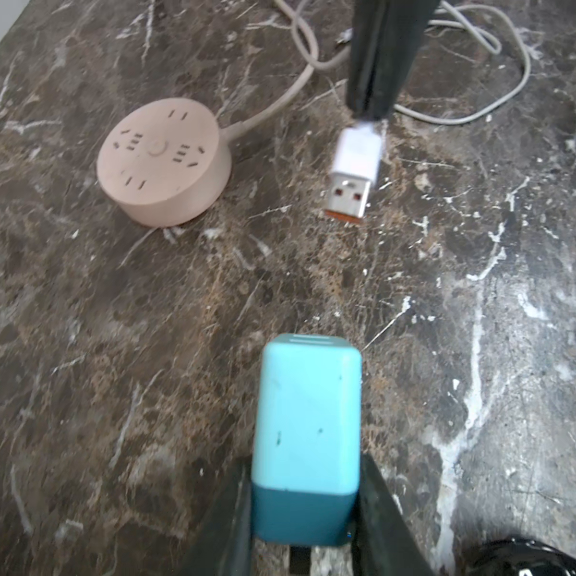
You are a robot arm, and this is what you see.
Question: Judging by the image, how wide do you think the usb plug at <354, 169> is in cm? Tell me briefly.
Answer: The true width of the usb plug at <354, 169> is 1.4 centimetres.

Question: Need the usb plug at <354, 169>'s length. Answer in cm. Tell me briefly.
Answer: The physical length of the usb plug at <354, 169> comes to roughly 3.1 centimetres.

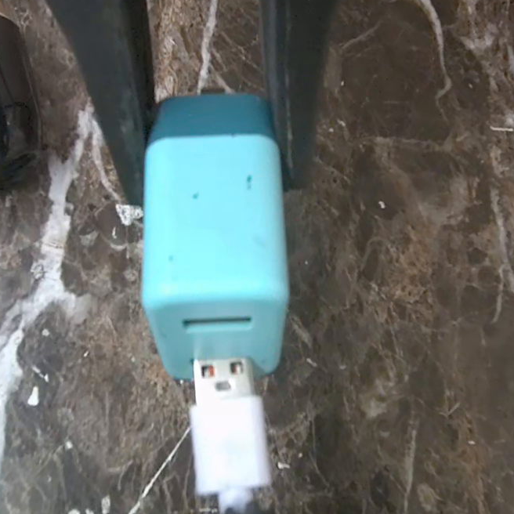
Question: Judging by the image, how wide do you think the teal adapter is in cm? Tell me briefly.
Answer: The true width of the teal adapter is 2.4 centimetres.

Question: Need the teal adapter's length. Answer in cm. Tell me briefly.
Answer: The physical length of the teal adapter comes to roughly 4.9 centimetres.

